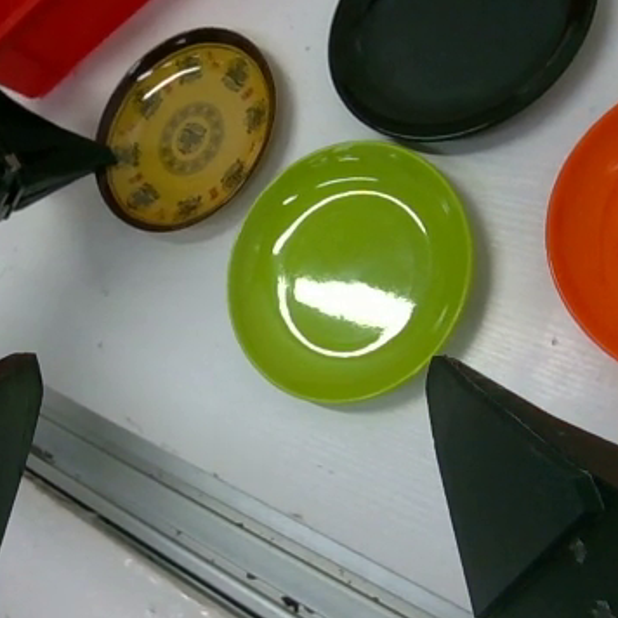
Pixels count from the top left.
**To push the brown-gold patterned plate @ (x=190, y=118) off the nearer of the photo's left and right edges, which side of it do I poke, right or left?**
right

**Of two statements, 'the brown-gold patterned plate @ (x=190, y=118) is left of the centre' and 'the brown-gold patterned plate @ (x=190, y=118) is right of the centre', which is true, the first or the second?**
the first

